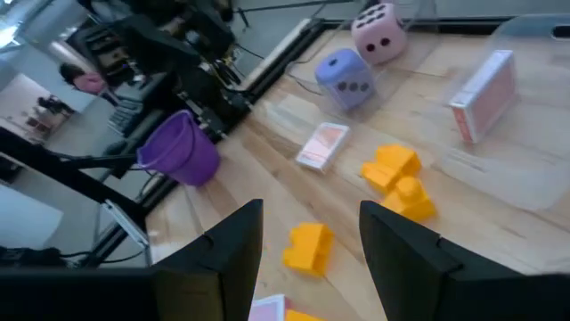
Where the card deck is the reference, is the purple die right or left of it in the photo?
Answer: Left
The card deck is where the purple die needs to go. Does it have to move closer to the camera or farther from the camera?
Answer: Closer
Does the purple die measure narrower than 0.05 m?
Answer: No
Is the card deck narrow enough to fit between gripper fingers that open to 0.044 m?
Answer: No
